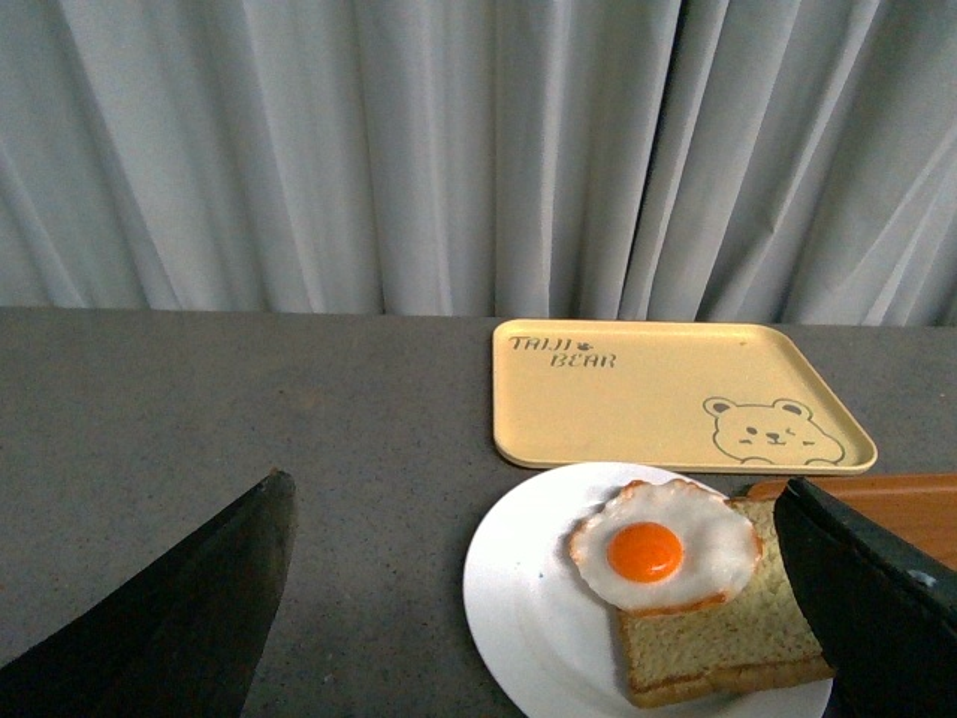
Can you estimate how wide the fried egg actually is in cm? Leave out the unit.
=> 9.0
Looking at this photo, what's the depth of the fried egg in cm? Leave out the unit.
=> 33.8
How far away does the plate at 543,634 sit from the point where this was shot in cm? Leave out the unit.
=> 33.9
